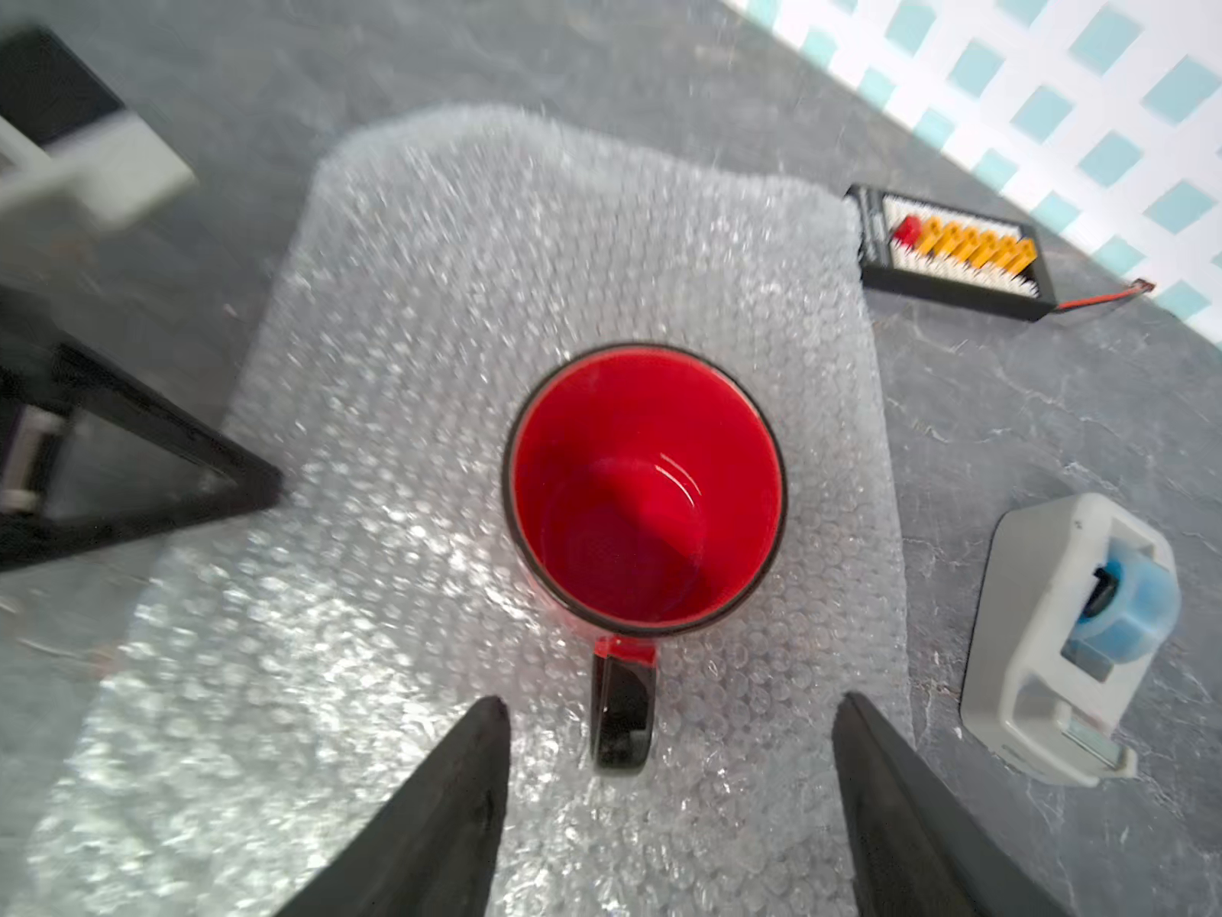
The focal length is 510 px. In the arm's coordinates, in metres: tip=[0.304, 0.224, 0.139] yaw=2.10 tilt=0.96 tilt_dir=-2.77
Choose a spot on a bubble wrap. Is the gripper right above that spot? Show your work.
Bubble wrap: pixel (500, 240)
Going straight down, the gripper lands at: (608, 734)
Gap right in the image: about -0.077 m
Gap up in the image: about 0.226 m
Image right, in the arm's axes = (cos(yaw), sin(yaw)) = (cos(2.10), sin(2.10)) = (-0.505, 0.863)
Image up, in the arm's axes = (-sin(yaw), cos(yaw)) = (-0.863, -0.505)
Move = gap right * image right + gap up * image up = -0.077 * (-0.505, 0.863) + 0.226 * (-0.863, -0.505) = (-0.156, -0.181) m
Goal = tip + move = (0.304, 0.224) + (-0.156, -0.181) = (0.148, 0.043) m
Distance to move = sqrt((-0.156)^2 + (-0.181)^2) = 0.239 m
Lined up (within 0.02 m)? 0.239 >= 0.02, so no
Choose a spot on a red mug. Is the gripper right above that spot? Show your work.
Red mug: pixel (643, 460)
Going straight down, the gripper lands at: (608, 734)
Gap right in the image: about 0.007 m
Gap up in the image: about 0.105 m
Image right, in the arm's axes = (cos(yaw), sin(yaw)) = (cos(2.10), sin(2.10)) = (-0.505, 0.863)
Image up, in the arm's axes = (-sin(yaw), cos(yaw)) = (-0.863, -0.505)
Move = gap right * image right + gap up * image up = 0.007 * (-0.505, 0.863) + 0.105 * (-0.863, -0.505) = (-0.094, -0.047) m
Goal = tip + move = (0.304, 0.224) + (-0.094, -0.047) = (0.210, 0.177) m
Distance to move = sqrt((-0.094)^2 + (-0.047)^2) = 0.105 m
Lined up (within 0.02 m)? 0.105 >= 0.02, so no
